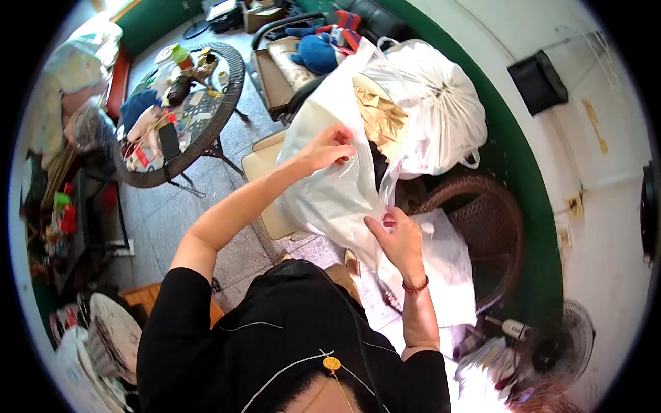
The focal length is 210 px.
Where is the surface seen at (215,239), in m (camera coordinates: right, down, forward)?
(-0.186, 0.039, 0.292)

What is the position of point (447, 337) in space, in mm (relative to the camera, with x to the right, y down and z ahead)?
(890, 970, 1286)

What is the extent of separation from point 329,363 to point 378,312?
1.31 metres

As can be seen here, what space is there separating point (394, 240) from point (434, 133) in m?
0.48

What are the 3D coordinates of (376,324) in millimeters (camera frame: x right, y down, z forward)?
(306, 811, 1395)

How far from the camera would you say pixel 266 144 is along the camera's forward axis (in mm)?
932

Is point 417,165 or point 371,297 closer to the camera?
point 417,165

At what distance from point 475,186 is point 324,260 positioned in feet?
3.17

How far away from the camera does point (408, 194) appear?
155.6 cm

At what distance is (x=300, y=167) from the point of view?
1.072 feet

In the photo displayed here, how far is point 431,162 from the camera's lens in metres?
0.67

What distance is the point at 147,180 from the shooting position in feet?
2.19

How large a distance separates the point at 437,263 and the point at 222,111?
928mm

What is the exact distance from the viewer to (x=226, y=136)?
134.9 centimetres

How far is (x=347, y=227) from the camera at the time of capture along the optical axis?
40.7cm

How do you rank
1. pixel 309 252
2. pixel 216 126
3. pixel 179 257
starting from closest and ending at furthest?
pixel 179 257 → pixel 216 126 → pixel 309 252

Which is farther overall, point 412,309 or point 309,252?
point 309,252

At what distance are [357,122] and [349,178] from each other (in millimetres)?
108

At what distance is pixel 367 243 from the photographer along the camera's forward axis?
1.337ft

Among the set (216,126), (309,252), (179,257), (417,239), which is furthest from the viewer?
(309,252)

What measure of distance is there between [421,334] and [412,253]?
0.16m

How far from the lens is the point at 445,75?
527 mm
